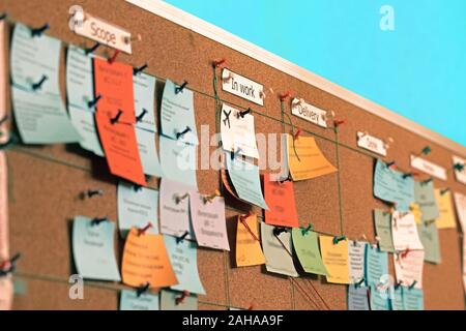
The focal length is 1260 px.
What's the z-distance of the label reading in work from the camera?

1.72 meters

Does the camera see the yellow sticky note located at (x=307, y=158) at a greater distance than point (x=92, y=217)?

yes

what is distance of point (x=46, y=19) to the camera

1.45 meters

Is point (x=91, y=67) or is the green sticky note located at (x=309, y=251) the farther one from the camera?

the green sticky note located at (x=309, y=251)

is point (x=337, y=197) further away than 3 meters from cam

no

